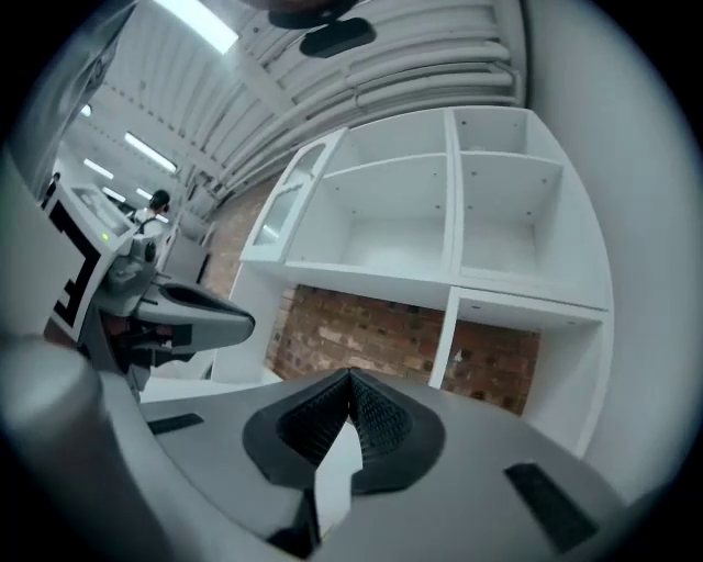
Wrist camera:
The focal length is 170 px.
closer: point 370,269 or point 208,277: Point 370,269
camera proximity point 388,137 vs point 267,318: Point 388,137
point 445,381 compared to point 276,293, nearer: Point 445,381
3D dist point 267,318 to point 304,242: 443 mm
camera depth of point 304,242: 490 mm
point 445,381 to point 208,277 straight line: 2528 mm
